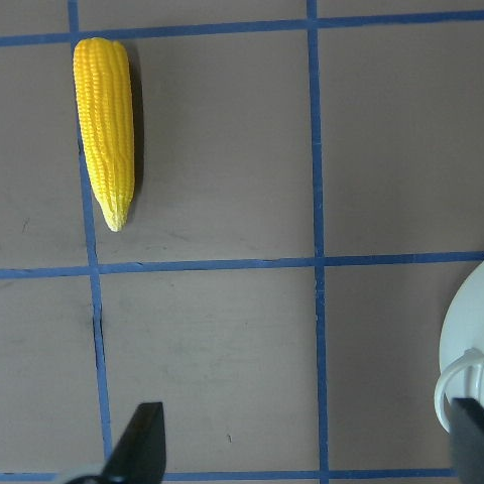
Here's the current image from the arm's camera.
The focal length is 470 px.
The separation between the fingertips and the corn at (101,68) measures 38.6 centimeters.
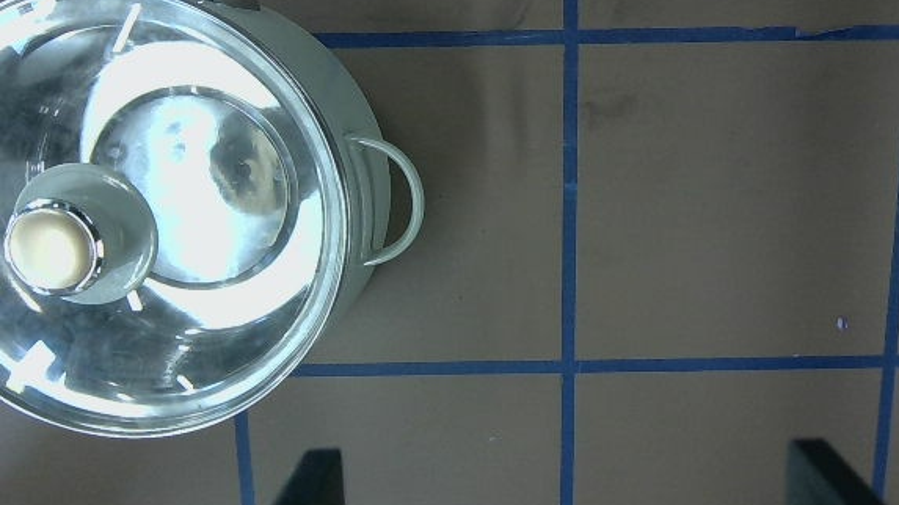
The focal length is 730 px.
The separation between the fingertips and the pot at (196,170) measures 33.9 centimeters.
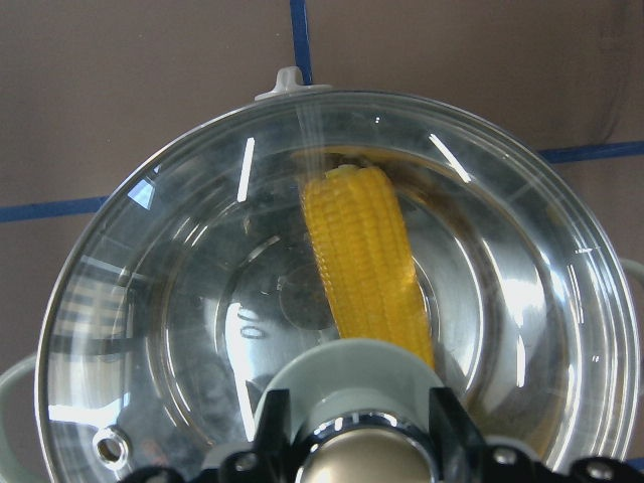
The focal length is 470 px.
The separation between the fingertips and the corn at (352,210) measures 9.5 centimeters.
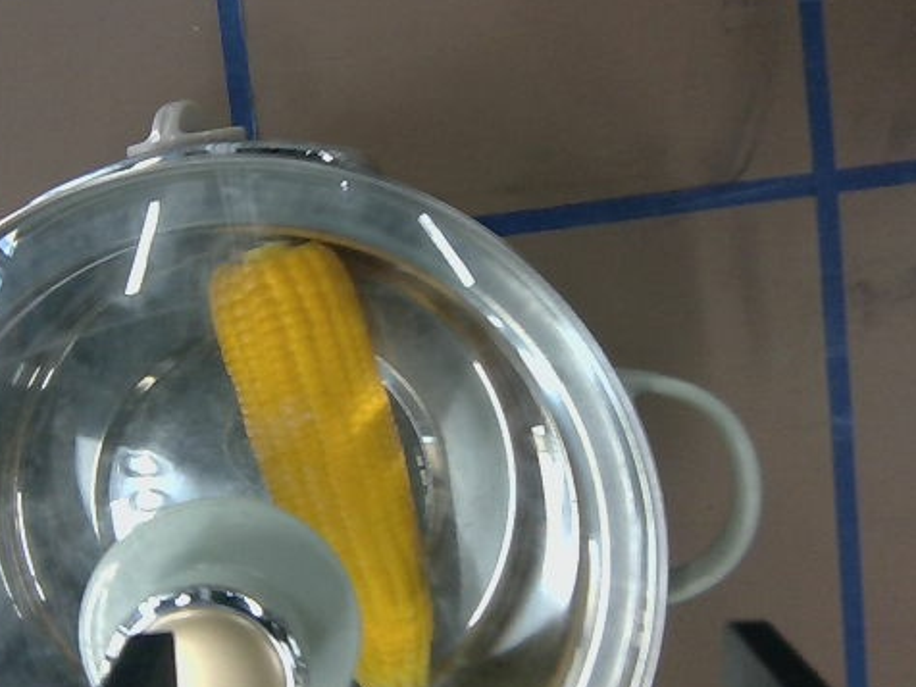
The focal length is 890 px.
The separation between the fingertips and the corn at (287,314) measures 13.9 centimeters.
